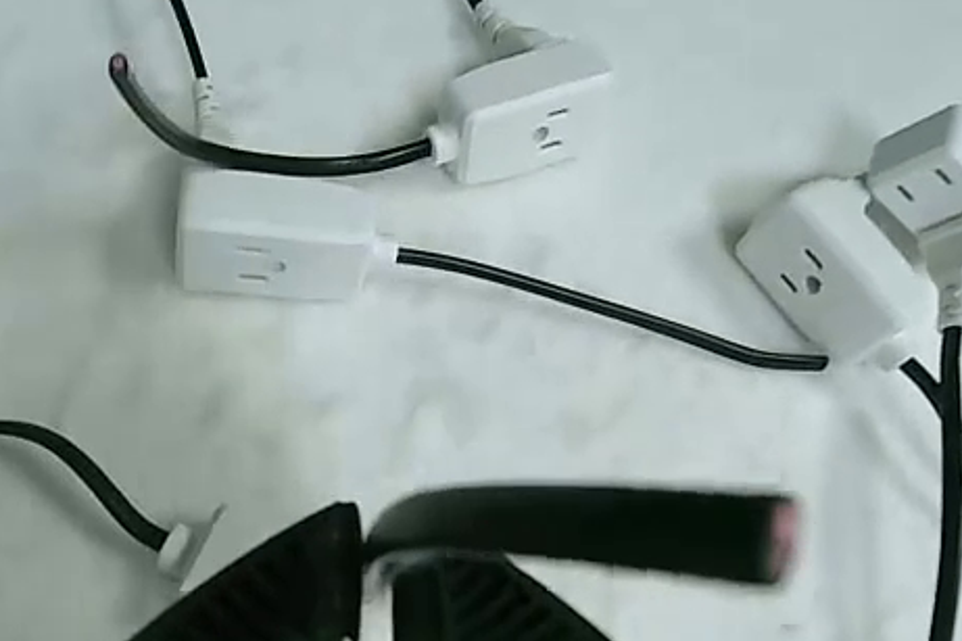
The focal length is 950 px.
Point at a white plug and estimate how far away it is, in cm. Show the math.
Position in the image: (522, 113)
Edge pixels: (496, 178), (552, 38)
Size in pixels = √((552 − 496)² + (178 − 38)²) = 151 px
True size ≈ 4.3 cm
Distance = focal length × true size / size in pixels = 950 × 4.3 / 151 = 27.1 cm
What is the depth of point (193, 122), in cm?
27.7
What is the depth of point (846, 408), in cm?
26.9
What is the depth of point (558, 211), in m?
0.279
